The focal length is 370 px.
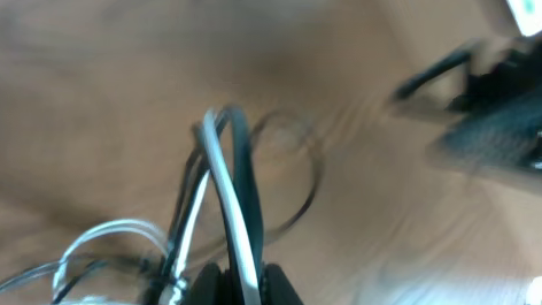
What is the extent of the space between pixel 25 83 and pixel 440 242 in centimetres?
66.9

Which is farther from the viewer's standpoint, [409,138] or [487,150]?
[409,138]

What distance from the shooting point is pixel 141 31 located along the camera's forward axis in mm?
440

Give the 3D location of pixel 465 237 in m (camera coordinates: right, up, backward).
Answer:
(0.370, -0.163, -0.738)

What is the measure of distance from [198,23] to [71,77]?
0.660 ft

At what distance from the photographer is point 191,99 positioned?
44.9 cm

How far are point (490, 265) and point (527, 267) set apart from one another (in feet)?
0.559

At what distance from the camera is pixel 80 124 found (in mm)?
352

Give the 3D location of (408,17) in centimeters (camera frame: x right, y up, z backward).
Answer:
(31.1, 30.7, -87.4)

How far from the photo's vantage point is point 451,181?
79.5 cm

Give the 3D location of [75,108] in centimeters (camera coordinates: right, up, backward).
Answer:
(-19.3, 4.3, -35.4)

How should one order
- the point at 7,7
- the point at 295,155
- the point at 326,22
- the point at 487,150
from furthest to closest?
the point at 326,22, the point at 295,155, the point at 7,7, the point at 487,150

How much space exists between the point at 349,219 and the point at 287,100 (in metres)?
0.195

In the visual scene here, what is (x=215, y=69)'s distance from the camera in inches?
19.42

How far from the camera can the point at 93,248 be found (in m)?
0.318

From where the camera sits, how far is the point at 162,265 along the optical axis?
0.352m

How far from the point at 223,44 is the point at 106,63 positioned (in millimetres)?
179

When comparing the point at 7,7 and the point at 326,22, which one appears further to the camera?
the point at 326,22

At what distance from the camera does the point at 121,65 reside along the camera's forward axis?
405 millimetres

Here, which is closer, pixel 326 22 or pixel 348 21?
pixel 326 22

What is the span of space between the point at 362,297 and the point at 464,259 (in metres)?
0.309

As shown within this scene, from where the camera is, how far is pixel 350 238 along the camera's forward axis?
0.535 m

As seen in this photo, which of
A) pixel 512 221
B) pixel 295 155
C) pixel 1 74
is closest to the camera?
pixel 1 74
